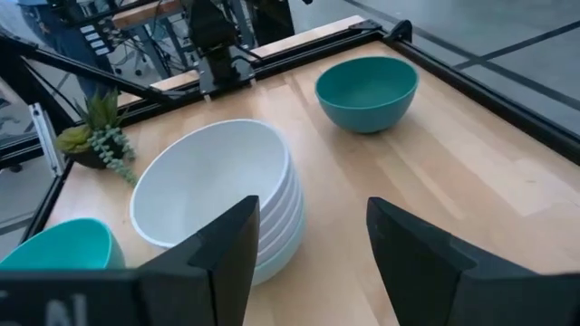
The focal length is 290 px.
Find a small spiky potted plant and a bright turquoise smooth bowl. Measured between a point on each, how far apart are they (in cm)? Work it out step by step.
Small spiky potted plant: pixel (93, 143), depth ≈ 50.7 cm
Bright turquoise smooth bowl: pixel (367, 86), depth ≈ 50.4 cm
Difference in the image plane ≈ 48.9 cm
Depth difference = 50.7 - 50.4 = 0.3 cm
Distance = √(difference in the image plane² + depth difference²) = √(48.9² + 0.3²) = 48.9 cm
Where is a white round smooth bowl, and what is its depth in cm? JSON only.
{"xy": [224, 164], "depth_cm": 31.8}
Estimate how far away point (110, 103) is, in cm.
52.4
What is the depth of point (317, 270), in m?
0.315
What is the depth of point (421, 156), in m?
0.397
